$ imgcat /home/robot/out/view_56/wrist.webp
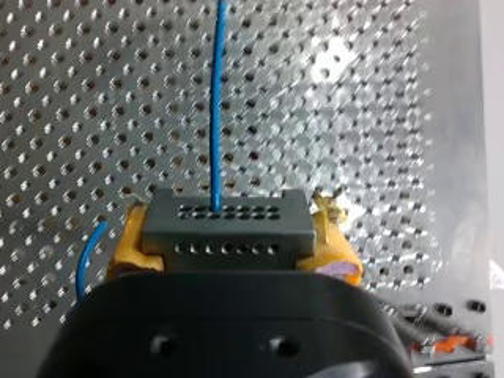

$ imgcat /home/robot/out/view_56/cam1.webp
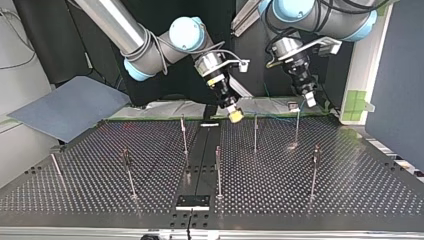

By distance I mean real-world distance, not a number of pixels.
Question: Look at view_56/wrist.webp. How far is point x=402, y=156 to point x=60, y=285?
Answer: around 29.6 cm

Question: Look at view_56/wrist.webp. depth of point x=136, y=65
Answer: around 37.1 cm

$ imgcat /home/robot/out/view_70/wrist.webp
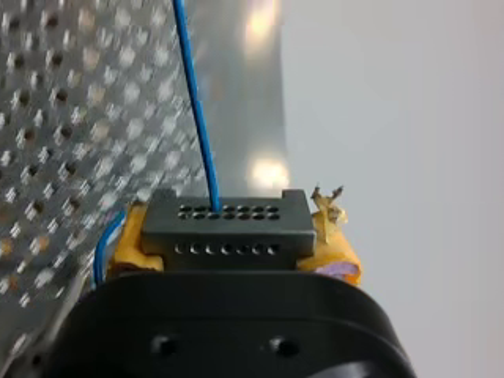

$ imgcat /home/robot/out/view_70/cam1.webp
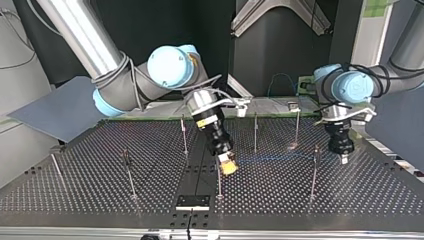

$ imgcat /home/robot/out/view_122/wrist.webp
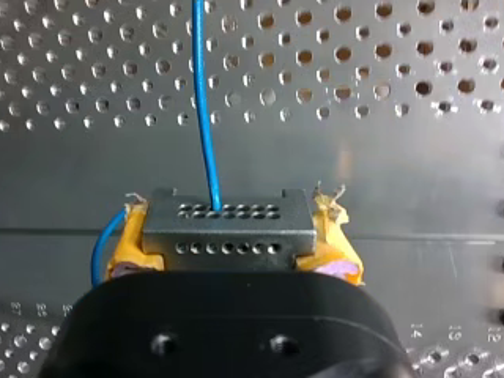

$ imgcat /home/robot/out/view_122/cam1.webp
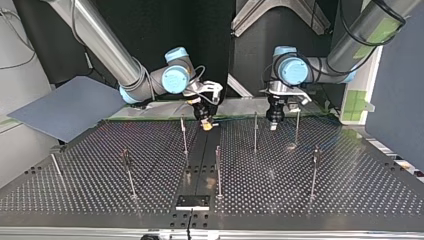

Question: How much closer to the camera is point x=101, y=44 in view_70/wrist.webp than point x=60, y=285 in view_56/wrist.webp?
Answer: 8.6 cm

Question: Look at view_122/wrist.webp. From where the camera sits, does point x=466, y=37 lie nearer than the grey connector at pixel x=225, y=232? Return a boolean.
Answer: false

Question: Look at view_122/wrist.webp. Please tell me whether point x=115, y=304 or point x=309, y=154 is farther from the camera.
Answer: point x=309, y=154

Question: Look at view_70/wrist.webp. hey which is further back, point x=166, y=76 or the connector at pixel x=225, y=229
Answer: point x=166, y=76

